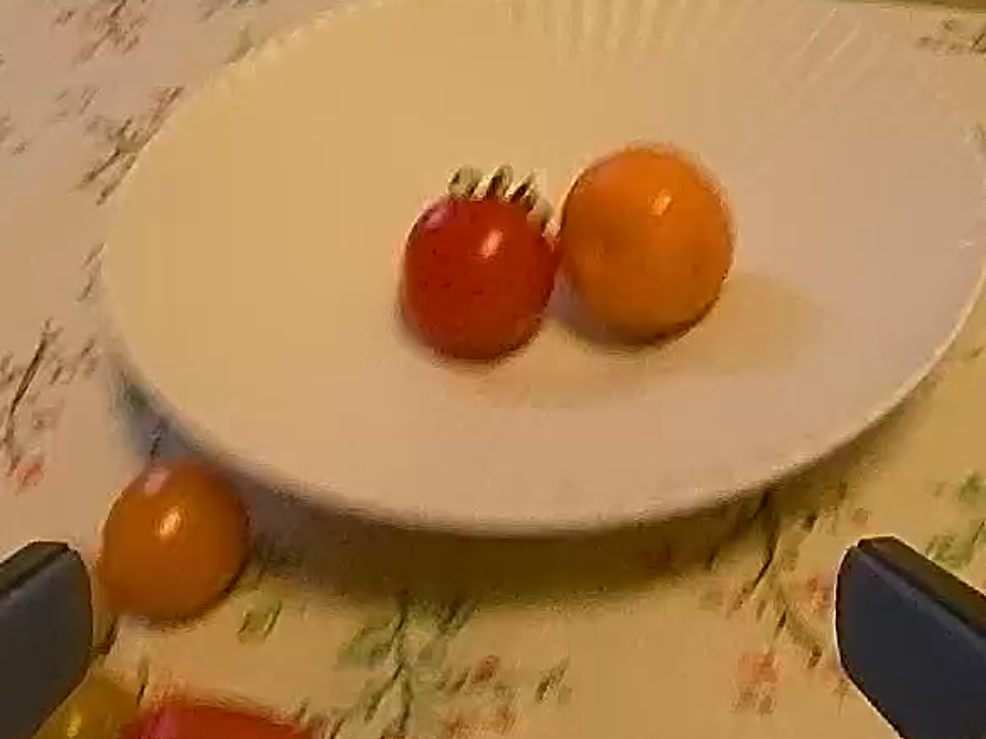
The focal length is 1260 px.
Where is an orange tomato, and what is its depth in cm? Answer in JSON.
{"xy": [645, 231], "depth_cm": 27.7}
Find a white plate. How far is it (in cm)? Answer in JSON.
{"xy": [262, 216], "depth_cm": 32.2}
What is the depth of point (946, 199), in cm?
27.5
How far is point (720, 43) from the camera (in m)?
0.34
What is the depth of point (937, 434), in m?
0.26
